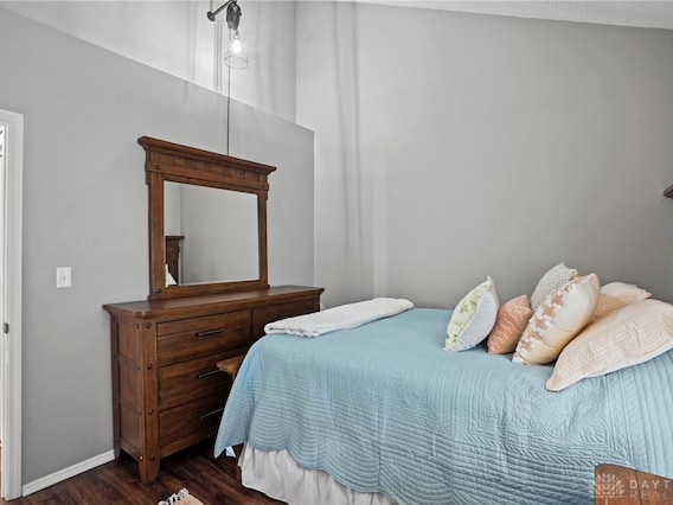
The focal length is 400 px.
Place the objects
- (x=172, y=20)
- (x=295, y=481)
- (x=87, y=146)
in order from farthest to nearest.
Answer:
(x=172, y=20)
(x=87, y=146)
(x=295, y=481)

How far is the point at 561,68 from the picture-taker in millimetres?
2619

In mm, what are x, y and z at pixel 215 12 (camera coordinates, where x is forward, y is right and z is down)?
(3005, -900, -1780)

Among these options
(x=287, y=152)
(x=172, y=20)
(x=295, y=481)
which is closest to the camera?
(x=295, y=481)

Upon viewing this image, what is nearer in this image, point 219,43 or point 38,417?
point 38,417

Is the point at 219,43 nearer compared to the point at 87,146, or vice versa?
the point at 87,146

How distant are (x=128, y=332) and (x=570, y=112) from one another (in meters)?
2.97

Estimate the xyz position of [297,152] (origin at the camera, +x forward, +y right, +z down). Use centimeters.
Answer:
(371, -35, -92)

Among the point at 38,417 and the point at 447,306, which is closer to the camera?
the point at 38,417

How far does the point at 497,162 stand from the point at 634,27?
105 centimetres

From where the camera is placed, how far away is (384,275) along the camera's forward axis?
3433 mm

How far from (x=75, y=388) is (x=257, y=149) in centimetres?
209

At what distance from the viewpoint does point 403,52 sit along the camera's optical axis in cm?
331

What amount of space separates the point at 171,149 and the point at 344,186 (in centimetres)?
156

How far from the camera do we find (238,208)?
3126 mm

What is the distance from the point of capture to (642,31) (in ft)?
7.71

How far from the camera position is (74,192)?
7.23 ft

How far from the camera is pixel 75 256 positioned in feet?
7.24

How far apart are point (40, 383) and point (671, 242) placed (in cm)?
351

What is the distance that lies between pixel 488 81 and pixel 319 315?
208 cm

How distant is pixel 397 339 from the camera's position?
1.94 meters

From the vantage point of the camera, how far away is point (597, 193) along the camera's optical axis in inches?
98.2

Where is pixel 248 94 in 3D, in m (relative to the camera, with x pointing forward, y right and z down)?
(3.50, -0.76, -1.37)
